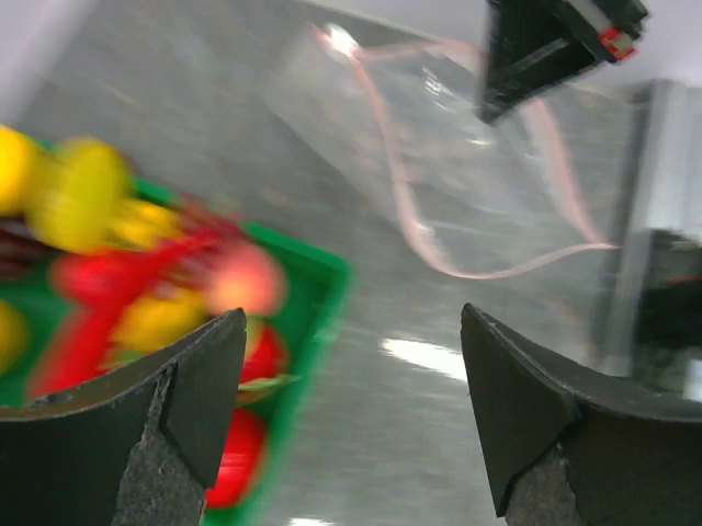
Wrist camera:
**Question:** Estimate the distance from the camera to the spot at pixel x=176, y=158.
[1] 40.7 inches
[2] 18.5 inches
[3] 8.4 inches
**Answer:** [2]

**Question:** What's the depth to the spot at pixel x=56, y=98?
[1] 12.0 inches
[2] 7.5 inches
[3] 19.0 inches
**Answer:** [3]

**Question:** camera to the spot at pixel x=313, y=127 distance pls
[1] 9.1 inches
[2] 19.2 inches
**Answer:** [2]

